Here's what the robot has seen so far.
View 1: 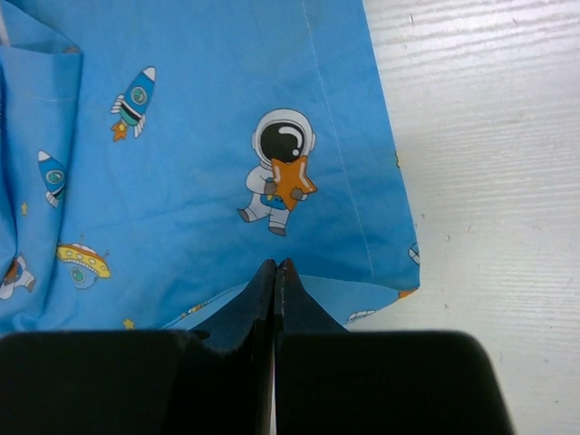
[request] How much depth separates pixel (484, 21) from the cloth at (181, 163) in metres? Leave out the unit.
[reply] 0.068
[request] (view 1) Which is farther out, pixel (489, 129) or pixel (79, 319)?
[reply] pixel (79, 319)
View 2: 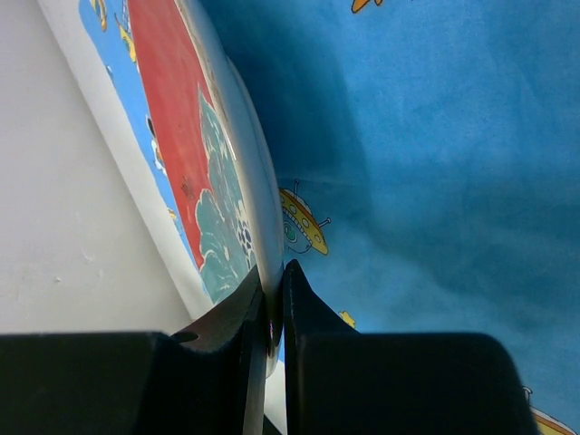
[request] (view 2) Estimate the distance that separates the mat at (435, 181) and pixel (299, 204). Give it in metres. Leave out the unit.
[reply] 0.080
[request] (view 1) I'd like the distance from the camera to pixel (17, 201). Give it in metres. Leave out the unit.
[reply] 0.286
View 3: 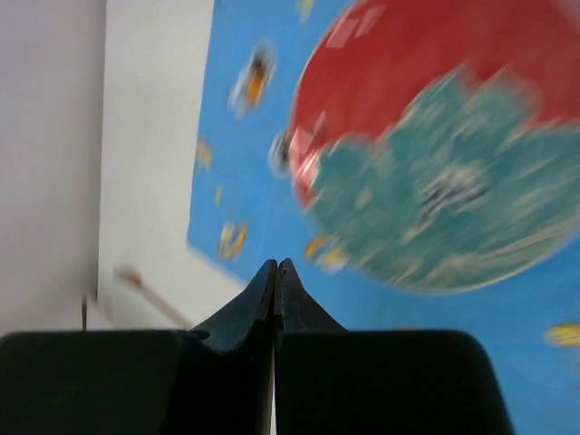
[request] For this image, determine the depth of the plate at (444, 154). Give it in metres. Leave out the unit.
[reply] 0.246
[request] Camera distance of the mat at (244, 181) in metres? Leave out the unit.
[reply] 0.377
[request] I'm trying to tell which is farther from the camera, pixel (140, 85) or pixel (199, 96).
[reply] pixel (140, 85)
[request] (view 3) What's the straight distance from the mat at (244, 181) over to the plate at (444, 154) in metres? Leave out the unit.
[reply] 0.203
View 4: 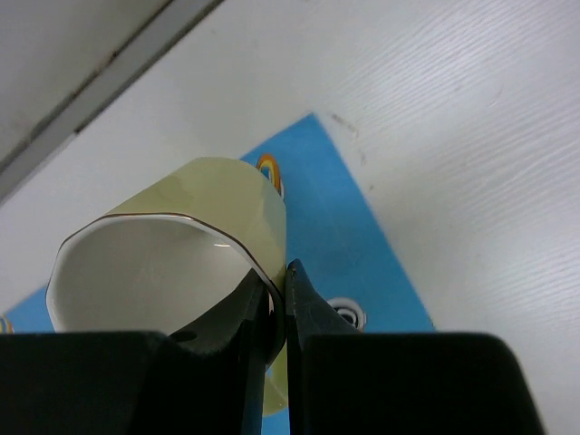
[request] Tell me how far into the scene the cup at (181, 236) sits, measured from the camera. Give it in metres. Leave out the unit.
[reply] 0.177
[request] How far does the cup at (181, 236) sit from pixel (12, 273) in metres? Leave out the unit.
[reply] 0.352
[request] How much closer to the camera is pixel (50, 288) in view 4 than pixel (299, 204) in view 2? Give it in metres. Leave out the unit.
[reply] 0.057
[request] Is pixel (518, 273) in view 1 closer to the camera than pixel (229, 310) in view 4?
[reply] no
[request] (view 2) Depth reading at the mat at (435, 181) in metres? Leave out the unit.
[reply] 0.108
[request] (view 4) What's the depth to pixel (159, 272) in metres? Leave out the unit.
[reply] 0.168
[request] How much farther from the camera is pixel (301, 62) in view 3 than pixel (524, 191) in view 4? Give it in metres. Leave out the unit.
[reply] 0.088
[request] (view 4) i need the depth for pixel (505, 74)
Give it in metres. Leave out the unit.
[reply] 0.215
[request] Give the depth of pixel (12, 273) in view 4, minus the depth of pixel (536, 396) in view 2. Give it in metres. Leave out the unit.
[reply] 0.289
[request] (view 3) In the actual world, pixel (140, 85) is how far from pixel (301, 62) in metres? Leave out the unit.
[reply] 0.281
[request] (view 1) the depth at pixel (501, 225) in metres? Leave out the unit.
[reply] 0.193
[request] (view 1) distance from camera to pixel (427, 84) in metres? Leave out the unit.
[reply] 0.182
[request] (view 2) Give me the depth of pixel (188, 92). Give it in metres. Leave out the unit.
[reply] 0.178
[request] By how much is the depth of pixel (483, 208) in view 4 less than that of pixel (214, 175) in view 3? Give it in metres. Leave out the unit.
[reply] 0.172
